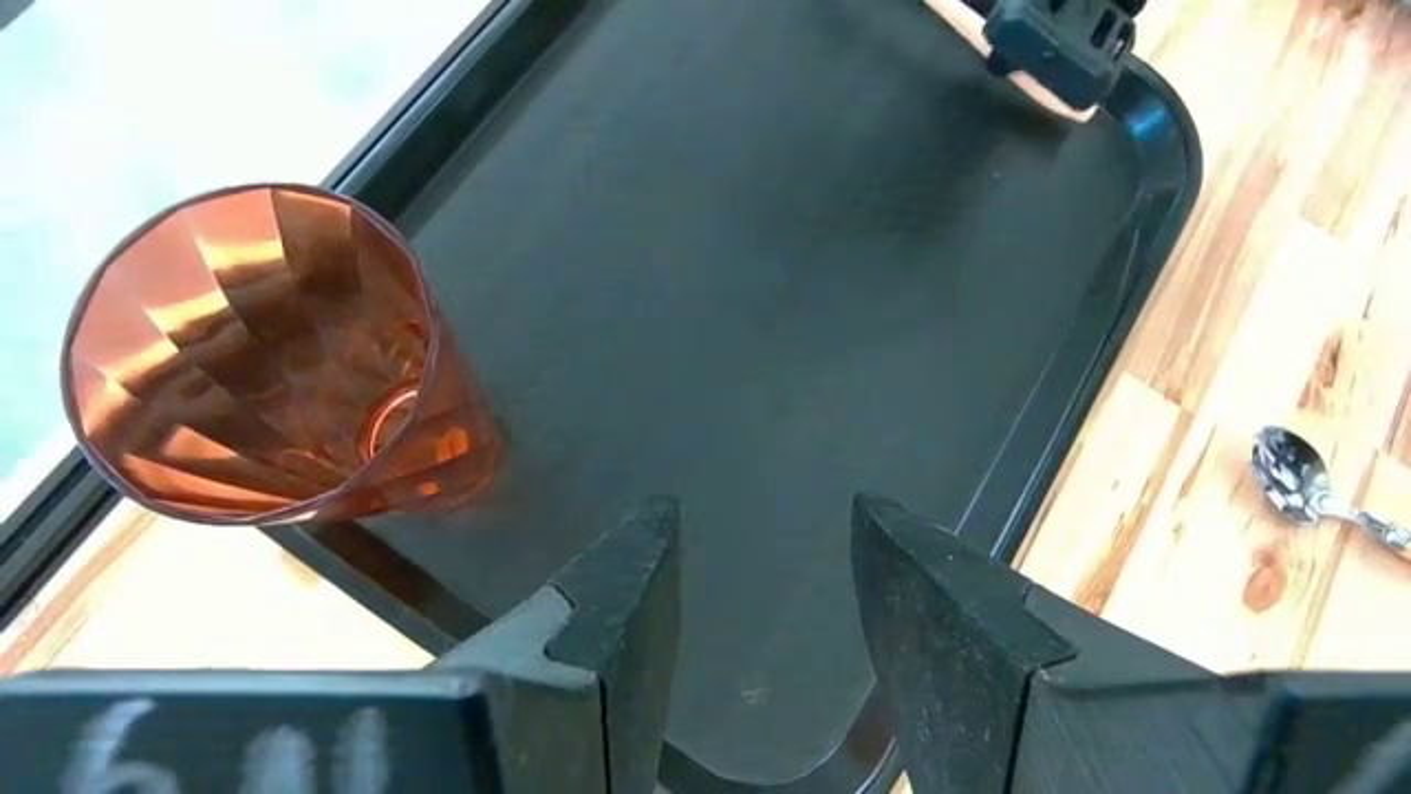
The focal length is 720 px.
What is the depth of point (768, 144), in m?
0.386
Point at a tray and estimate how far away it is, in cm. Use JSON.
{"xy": [790, 256], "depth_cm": 37.2}
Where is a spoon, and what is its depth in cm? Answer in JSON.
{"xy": [1290, 470], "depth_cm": 35.5}
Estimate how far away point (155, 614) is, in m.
0.308
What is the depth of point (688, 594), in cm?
32.9
